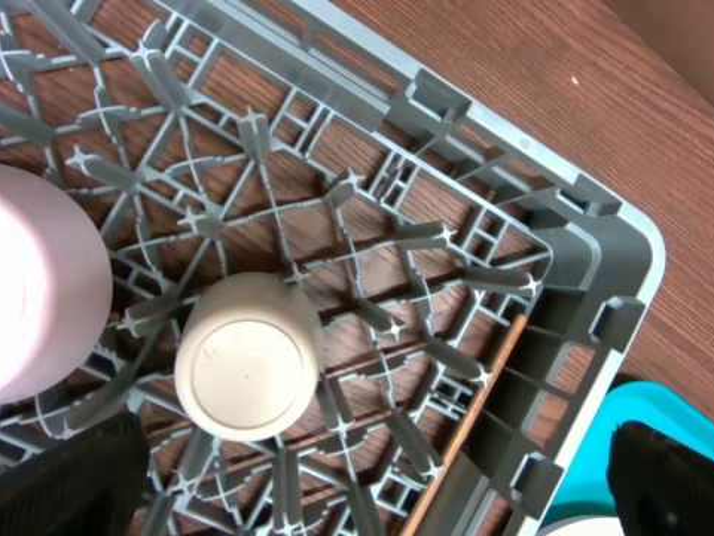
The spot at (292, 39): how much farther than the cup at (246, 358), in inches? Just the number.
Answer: 2.1
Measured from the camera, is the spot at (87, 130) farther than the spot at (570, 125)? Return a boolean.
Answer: False
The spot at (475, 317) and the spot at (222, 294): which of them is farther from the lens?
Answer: spot at (475, 317)
